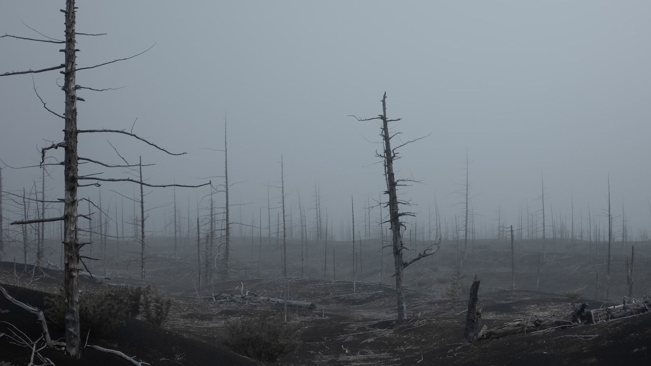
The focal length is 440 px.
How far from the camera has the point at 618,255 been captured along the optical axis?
178 ft

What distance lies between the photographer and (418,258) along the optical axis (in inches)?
742

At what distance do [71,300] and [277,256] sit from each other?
61194mm

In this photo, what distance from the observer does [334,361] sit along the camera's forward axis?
1429 centimetres

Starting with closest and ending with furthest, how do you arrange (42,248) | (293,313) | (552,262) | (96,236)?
(293,313)
(42,248)
(552,262)
(96,236)

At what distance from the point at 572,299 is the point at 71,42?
29.4 meters

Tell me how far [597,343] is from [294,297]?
28.7m

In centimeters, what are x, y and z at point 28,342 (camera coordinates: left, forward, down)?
(512, 751, 276)

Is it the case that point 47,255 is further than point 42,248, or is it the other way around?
point 47,255

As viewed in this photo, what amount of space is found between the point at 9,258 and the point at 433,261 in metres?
65.1

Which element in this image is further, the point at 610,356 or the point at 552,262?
the point at 552,262

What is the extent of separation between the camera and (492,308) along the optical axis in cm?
2380

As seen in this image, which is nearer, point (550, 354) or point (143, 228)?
point (550, 354)

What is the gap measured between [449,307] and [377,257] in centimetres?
4448

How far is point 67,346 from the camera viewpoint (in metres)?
7.27

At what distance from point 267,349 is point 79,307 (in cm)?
667

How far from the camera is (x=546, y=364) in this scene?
894 cm

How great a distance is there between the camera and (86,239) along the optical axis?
77000mm

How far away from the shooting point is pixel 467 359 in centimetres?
1127

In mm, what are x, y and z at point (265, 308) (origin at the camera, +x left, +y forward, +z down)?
(4013, 29047, 8376)

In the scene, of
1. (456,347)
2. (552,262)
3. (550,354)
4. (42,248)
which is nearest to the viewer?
(550,354)

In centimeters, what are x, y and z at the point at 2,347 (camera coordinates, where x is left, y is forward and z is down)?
(522, 703, 265)

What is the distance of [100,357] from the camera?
7754 millimetres
